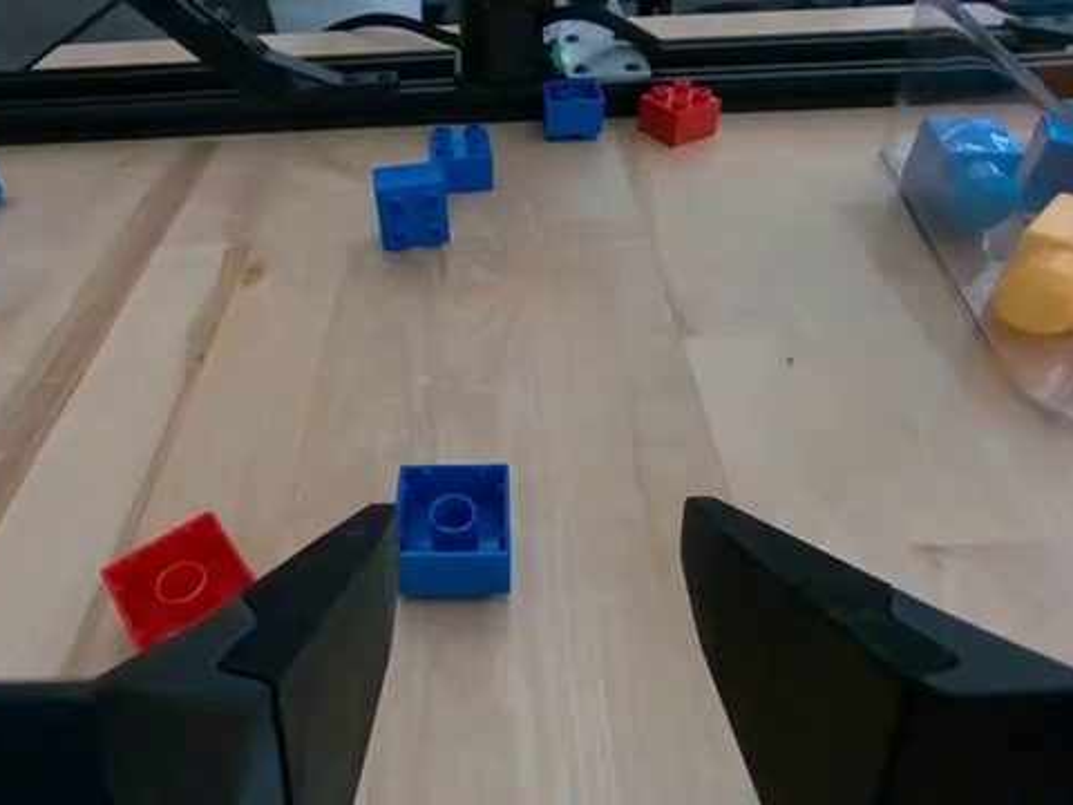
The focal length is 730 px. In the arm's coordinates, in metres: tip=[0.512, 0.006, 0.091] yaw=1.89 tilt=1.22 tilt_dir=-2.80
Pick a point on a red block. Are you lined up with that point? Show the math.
Red block: pixel (182, 578)
Spot straight below the gripper: (549, 779)
Error right in the picture ≈ -0.094 m
Error up in the picture ≈ 0.044 m
Picture right, in the arm's axes = (cos(yaw), sin(yaw)) = (cos(1.89), sin(1.89)) = (-0.314, 0.949)
Picture up, in the arm's axes = (-sin(yaw), cos(yaw)) = (-0.949, -0.314)
Move = error right × picture right + error up × picture up = -0.094 × (-0.314, 0.949) + 0.044 × (-0.949, -0.314) = (-0.012, -0.103) m
Goal = tip + move = (0.512, 0.006) + (-0.012, -0.103) = (0.500, -0.097) m
Distance to move = √((-0.012)² + (-0.103)²) = 0.104 m
Lined up (within 0.02 m)? 0.104 ≥ 0.02, so no
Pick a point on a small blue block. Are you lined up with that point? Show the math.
Small blue block: pixel (573, 115)
Spot straight below the gripper: (549, 779)
Error right in the picture ≈ 0.039 m
Error up in the picture ≈ 0.342 m
Picture right, in the arm's axes = (cos(yaw), sin(yaw)) = (cos(1.89), sin(1.89)) = (-0.314, 0.949)
Picture up, in the arm's axes = (-sin(yaw), cos(yaw)) = (-0.949, -0.314)
Move = error right × picture right + error up × picture up = 0.039 × (-0.314, 0.949) + 0.342 × (-0.949, -0.314) = (-0.337, -0.070) m
Goal = tip + move = (0.512, 0.006) + (-0.337, -0.070) = (0.175, -0.064) m
Distance to move = √((-0.337)² + (-0.070)²) = 0.344 m
Lined up (within 0.02 m)? 0.344 ≥ 0.02, so no
